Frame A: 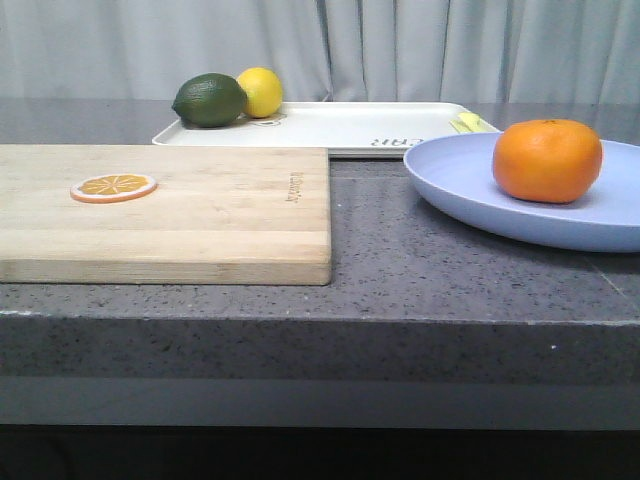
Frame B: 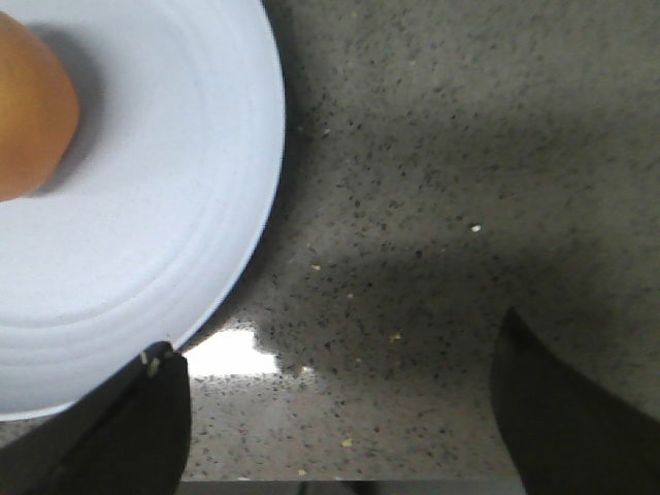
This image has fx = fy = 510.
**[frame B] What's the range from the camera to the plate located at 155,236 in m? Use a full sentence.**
The camera sees the plate located at 155,236 at a depth of 0.22m.

